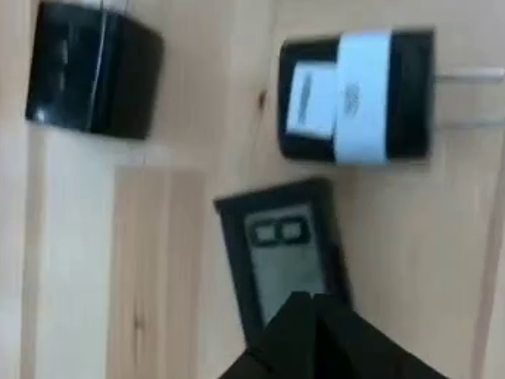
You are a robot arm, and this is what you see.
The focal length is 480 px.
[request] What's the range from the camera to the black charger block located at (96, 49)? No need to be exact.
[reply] Approx. 143 millimetres
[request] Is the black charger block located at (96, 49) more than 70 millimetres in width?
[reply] No
